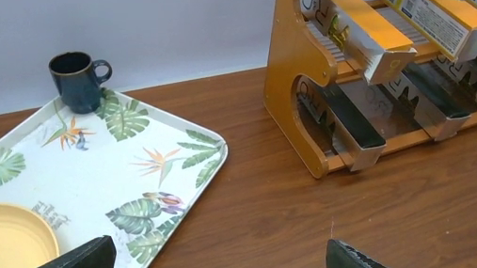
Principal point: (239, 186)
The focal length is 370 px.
Report the vector from the camera to the dark mug as three numbers in inches, with axes x right, y down, z forward. Answer: (-9.6, -6.2, 21.6)
